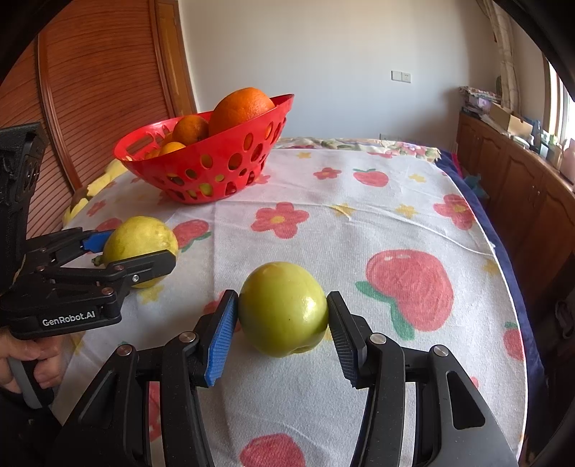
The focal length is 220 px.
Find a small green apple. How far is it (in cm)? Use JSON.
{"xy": [282, 307], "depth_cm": 9.8}
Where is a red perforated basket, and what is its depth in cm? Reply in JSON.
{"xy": [208, 171], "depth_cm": 20.1}
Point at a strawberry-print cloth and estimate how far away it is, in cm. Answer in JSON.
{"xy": [388, 232], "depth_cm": 19.0}
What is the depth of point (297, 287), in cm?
10.3
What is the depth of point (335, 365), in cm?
11.2
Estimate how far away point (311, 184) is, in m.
0.267
